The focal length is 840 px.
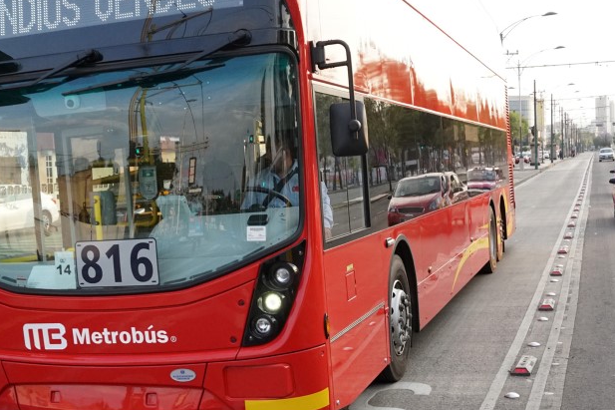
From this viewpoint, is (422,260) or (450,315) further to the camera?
(450,315)

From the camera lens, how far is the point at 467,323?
909 centimetres

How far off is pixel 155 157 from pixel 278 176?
2.37 ft

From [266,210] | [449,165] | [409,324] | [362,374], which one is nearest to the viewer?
[266,210]

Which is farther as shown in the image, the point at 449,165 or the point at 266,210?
the point at 449,165

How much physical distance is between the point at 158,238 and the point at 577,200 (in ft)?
89.8

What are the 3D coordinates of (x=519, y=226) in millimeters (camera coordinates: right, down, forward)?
(5126, 532, 20625)

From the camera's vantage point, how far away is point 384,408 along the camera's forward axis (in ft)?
20.1

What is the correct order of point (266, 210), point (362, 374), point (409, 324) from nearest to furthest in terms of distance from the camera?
point (266, 210) < point (362, 374) < point (409, 324)

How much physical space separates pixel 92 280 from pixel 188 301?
631 millimetres

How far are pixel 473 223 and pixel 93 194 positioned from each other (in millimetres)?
6870

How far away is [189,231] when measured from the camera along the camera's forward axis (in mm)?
4825

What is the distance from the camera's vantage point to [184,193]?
4837 millimetres

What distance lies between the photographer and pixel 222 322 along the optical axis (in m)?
4.72

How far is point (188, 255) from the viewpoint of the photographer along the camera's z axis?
15.8 feet

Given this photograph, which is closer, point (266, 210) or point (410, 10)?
point (266, 210)

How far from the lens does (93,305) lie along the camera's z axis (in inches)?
192

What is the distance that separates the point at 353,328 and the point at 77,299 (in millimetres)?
1751

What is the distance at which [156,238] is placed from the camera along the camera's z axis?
485 cm

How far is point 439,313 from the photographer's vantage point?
9710 mm

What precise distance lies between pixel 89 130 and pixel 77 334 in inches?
47.5

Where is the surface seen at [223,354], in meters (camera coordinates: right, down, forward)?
(-0.47, 0.84, 4.72)

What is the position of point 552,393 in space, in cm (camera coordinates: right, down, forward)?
(181, 139, 630)
